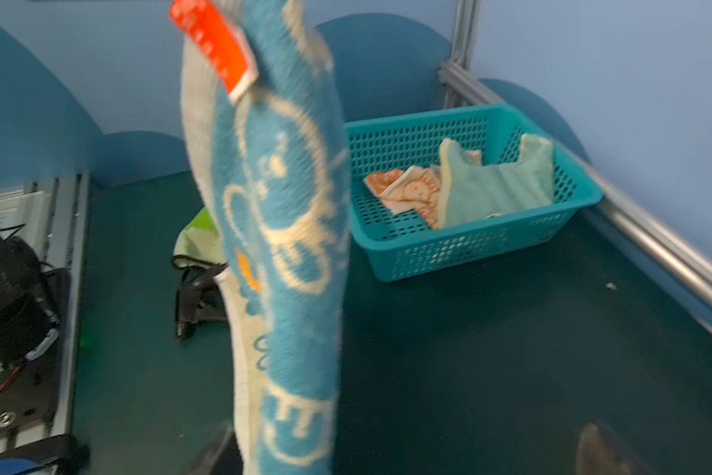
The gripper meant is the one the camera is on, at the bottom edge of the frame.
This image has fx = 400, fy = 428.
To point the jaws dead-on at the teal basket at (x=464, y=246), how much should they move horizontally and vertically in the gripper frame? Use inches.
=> right: 3.8 inches; down: 7.1 inches
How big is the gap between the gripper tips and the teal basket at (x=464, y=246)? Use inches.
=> 17.5 inches
